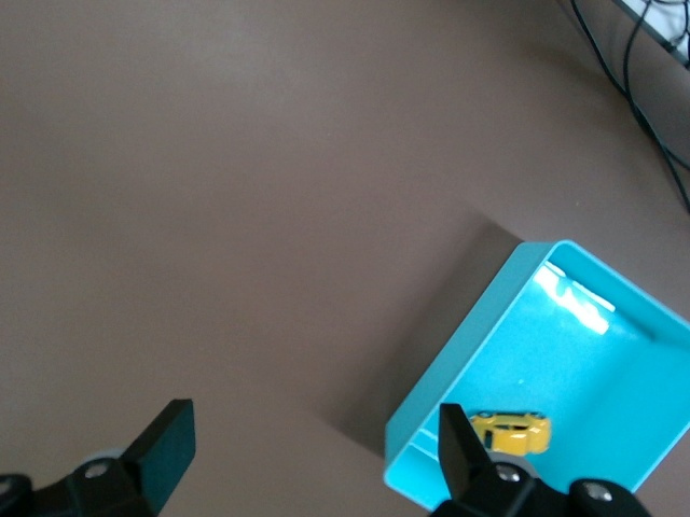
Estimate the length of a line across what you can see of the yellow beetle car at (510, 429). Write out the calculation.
Real size ≈ 4.7 cm
Edges: (510, 414), (510, 453)
Size in pixels = 453 - 414 = 39 px
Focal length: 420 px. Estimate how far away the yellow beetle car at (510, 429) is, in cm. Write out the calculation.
Depth = focal length · real size / size in pixels = 420 · 4.7 / 39 = 50.6 cm
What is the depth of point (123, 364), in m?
0.530
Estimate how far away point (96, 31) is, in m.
0.475
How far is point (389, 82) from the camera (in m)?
0.485
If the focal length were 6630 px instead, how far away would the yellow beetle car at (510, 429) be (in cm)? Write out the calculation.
Depth = focal length · real size / size in pixels = 6630 · 4.7 / 39 = 799.0 cm
